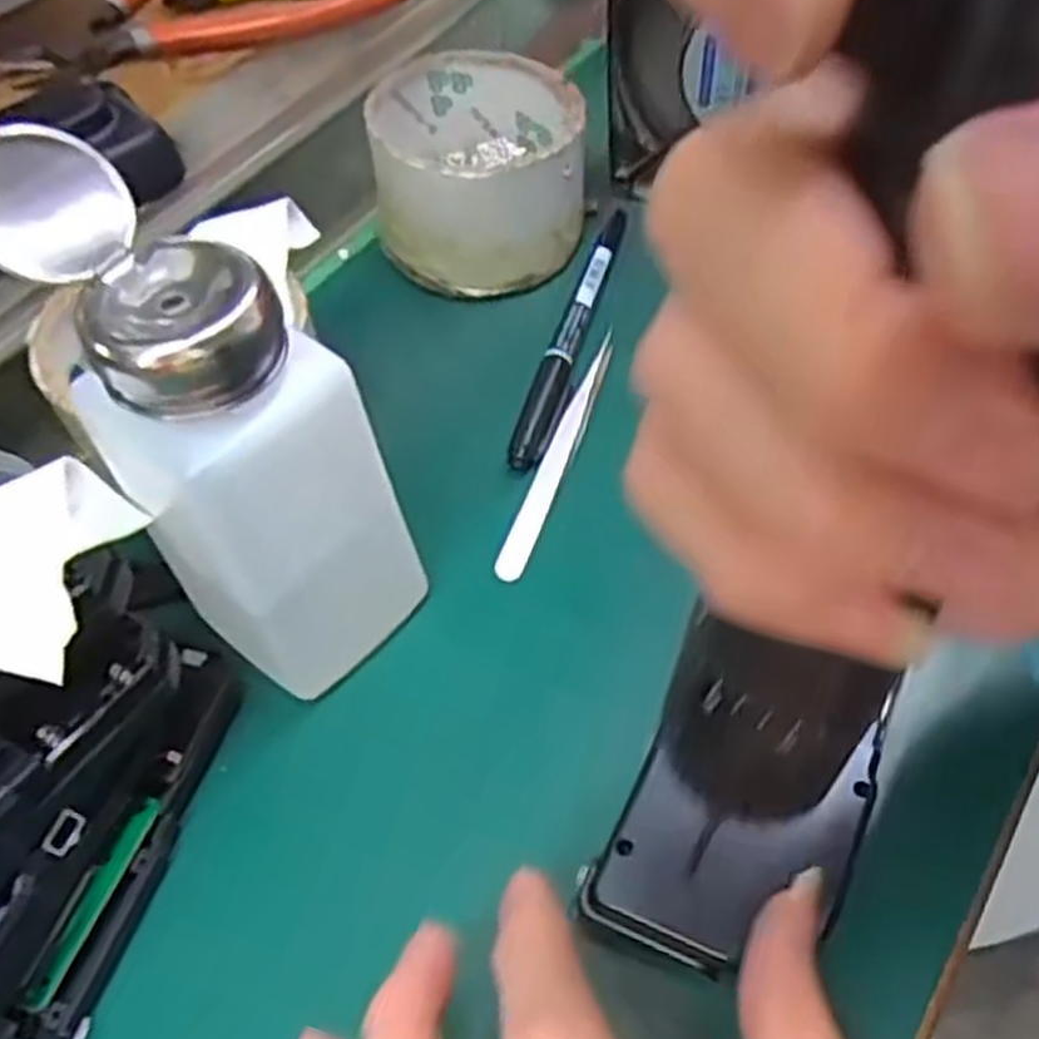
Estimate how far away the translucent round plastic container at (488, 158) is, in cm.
38.8
